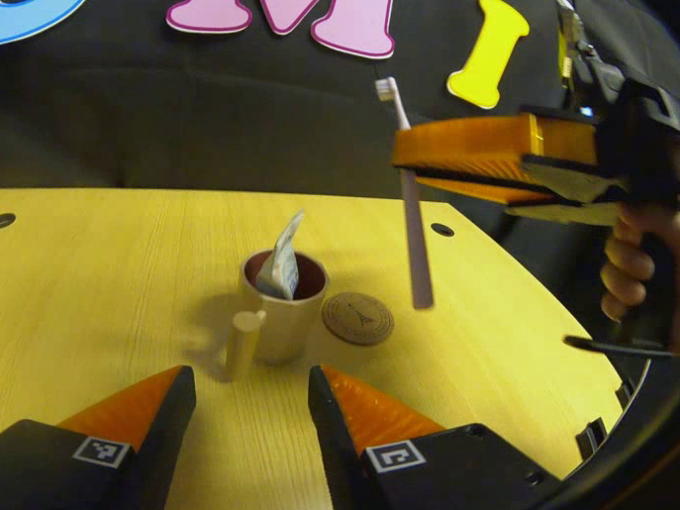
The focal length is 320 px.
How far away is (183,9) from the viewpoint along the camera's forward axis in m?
0.26

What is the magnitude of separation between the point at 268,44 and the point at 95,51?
0.26 m

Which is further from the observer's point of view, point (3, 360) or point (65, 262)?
point (65, 262)

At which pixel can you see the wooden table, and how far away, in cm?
(71,302), 24.9 cm

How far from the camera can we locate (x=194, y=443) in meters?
0.19

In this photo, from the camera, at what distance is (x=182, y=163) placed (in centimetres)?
46.0

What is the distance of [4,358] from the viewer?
0.514 feet

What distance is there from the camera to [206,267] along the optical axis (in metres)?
0.37

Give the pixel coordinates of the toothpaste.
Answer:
(281,259)

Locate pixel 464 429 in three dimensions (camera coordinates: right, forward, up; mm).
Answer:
(47, 86, -66)

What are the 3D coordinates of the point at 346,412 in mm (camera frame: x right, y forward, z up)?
(7, 109, -69)

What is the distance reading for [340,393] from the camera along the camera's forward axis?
0.408ft

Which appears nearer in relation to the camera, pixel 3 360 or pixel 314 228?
pixel 3 360

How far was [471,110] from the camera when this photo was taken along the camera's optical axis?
55.8cm

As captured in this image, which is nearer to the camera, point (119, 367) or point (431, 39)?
point (119, 367)

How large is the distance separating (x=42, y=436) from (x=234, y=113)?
499mm

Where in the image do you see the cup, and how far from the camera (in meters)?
(281, 308), 0.235 meters

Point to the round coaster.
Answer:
(356, 319)

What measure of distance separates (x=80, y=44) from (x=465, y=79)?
2.169 feet

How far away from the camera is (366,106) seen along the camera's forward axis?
0.49m

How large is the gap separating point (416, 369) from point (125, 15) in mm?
627

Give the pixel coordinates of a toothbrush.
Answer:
[414,204]
